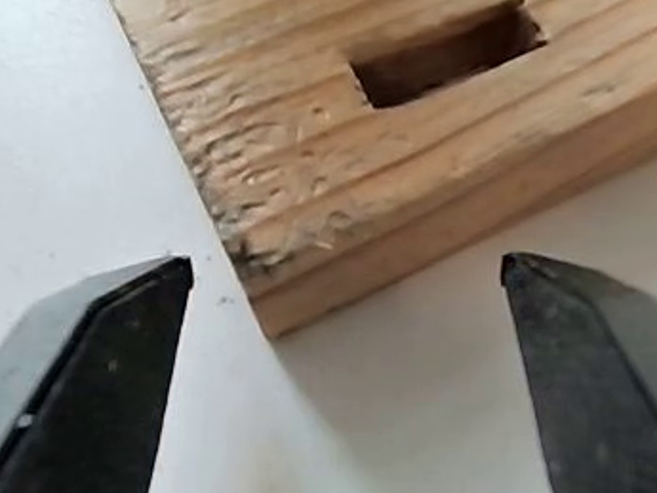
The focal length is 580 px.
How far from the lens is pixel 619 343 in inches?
2.50

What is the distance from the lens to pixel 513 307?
96mm

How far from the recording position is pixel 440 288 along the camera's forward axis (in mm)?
106

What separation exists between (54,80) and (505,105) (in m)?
0.10

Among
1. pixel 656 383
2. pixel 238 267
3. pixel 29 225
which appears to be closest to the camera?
pixel 656 383

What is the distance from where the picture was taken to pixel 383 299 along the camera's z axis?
0.11 m

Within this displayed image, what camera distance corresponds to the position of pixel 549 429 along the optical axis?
0.267 ft

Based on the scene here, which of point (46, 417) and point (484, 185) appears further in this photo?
point (484, 185)

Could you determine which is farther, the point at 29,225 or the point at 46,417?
the point at 29,225

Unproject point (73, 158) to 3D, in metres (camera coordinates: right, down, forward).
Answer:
(-0.052, -0.018, 0.123)

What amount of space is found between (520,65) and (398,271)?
0.04 meters

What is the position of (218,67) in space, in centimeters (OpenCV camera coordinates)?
(-1.9, -3.0, 9.9)

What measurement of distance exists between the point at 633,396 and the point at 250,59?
0.08 m

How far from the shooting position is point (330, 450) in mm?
95

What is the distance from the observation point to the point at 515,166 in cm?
9.1

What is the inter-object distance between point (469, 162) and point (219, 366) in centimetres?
5.5

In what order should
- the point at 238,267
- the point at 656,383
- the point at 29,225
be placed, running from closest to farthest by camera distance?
the point at 656,383, the point at 238,267, the point at 29,225

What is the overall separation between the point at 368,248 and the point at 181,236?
0.04 meters

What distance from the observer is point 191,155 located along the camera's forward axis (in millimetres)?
91

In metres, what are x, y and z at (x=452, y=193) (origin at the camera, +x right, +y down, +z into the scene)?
(0.019, -0.008, 0.089)

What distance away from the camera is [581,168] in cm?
10.3

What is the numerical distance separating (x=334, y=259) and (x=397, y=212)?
0.039 ft
